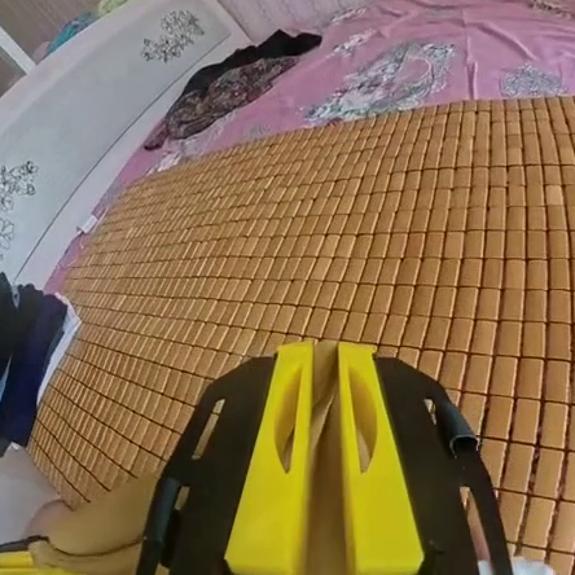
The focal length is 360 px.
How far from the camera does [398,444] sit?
73mm

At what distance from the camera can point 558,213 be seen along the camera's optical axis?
0.31 metres

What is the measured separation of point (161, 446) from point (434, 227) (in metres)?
0.40

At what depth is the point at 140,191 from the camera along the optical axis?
0.95 metres

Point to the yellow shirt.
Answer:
(326,475)

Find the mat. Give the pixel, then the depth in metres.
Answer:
(544,254), 0.291 metres

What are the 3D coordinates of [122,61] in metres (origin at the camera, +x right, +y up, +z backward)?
(-0.601, 0.820, -1.122)

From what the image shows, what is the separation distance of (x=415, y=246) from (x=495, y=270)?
0.09 m

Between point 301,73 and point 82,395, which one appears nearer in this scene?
point 82,395

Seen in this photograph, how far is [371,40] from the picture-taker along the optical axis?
34.17 inches

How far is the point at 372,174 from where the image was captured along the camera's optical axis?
1.595ft

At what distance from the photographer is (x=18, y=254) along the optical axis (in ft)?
2.98

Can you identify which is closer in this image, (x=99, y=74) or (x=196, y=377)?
(x=196, y=377)

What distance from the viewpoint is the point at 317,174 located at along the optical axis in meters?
0.56

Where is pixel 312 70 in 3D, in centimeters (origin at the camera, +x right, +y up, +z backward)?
(5.4, 58.2, -89.0)

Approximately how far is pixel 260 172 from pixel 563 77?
0.55m

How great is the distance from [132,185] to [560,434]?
1129 mm

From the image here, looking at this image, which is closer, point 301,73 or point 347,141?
point 347,141

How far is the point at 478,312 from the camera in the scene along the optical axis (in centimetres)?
29.7
